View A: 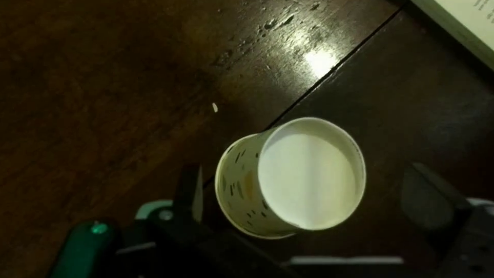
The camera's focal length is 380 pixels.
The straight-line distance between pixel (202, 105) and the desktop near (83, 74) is 0.107 metres.
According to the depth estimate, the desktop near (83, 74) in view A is 0.320 metres from the camera.
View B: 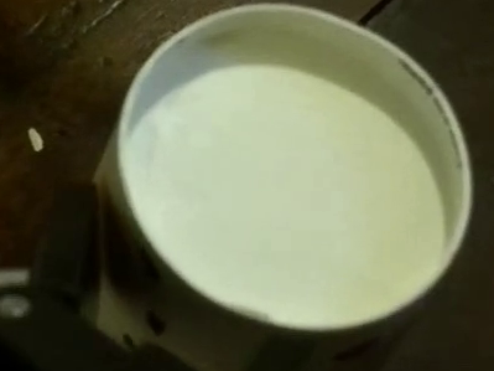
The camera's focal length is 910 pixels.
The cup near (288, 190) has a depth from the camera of 0.150 metres.
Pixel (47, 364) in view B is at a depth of 0.103 metres.
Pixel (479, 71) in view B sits 0.307 metres from the camera.
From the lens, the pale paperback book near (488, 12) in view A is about 0.345 metres away.
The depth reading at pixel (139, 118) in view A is 0.313 metres.
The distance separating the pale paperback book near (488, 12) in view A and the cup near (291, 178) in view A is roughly 0.277 metres.
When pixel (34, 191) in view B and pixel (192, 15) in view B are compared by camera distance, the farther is pixel (192, 15) in view B.
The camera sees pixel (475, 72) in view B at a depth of 0.306 metres.
